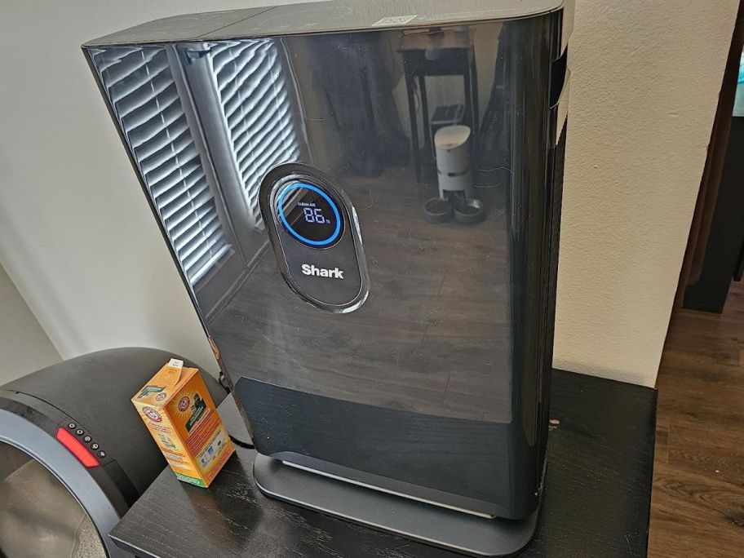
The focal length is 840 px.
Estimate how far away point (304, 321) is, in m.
1.02
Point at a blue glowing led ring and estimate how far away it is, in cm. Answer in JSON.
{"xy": [290, 227], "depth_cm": 95.1}
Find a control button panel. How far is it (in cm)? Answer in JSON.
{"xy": [315, 236], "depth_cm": 94.1}
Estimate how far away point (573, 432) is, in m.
1.24
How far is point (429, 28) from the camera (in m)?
0.77
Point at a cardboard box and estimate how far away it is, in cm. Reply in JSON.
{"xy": [185, 422], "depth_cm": 120.7}
